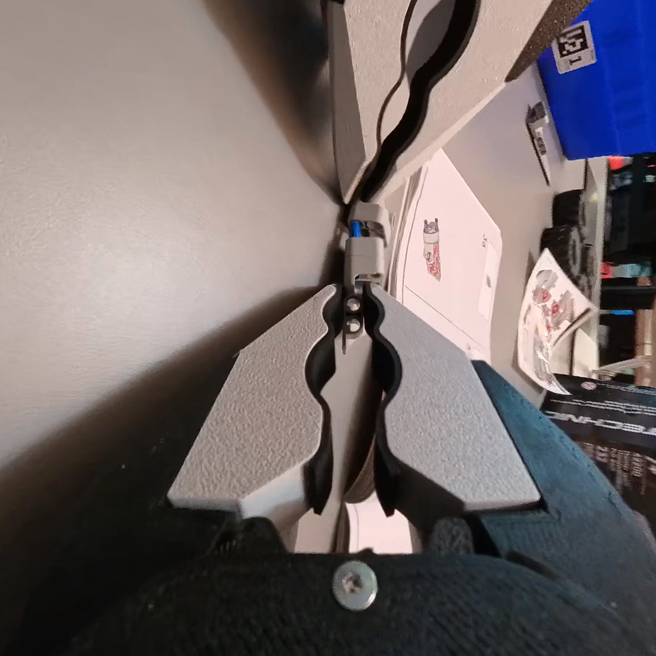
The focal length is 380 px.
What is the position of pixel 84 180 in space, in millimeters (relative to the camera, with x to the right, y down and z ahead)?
(-57, -35, 94)

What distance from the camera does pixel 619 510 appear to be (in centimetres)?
6.0

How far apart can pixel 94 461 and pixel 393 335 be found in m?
0.081

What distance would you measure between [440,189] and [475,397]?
0.543 feet

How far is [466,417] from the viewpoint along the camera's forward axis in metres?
0.077

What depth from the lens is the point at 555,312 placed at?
371mm

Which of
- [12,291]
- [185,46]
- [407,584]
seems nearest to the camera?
[407,584]

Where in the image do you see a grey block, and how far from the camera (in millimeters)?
(363, 257), 143 millimeters

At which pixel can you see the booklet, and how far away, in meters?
(449, 260), 0.223 meters

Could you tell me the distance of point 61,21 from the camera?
9.0cm

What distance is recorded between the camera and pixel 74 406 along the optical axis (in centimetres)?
9.4

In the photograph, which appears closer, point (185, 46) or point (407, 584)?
point (407, 584)

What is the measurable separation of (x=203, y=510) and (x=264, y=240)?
8.9cm

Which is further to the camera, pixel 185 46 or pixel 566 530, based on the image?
pixel 185 46

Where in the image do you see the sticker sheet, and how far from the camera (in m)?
(547, 319), 0.368 m

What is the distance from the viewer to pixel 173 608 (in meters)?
0.050

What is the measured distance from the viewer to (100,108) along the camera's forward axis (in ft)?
0.314

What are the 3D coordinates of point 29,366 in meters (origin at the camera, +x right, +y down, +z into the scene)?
(-0.065, 0.008, 0.088)

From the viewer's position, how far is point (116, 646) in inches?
1.85

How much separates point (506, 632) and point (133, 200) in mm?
115

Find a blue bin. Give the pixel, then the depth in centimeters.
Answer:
(626, 64), 30.9 centimeters
